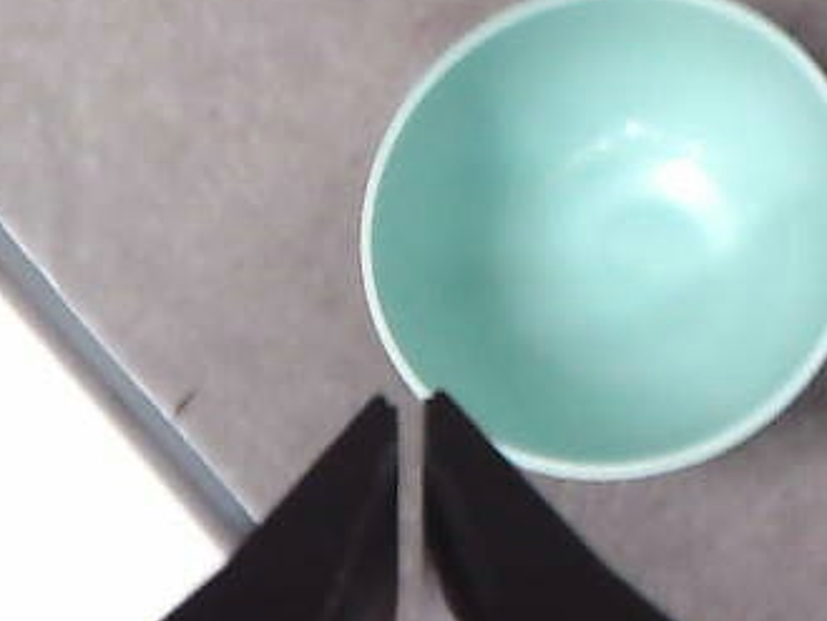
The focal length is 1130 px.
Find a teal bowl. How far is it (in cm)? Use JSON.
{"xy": [617, 225], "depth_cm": 31.9}
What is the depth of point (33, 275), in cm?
39.4
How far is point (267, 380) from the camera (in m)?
0.344
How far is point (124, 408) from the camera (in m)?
0.363
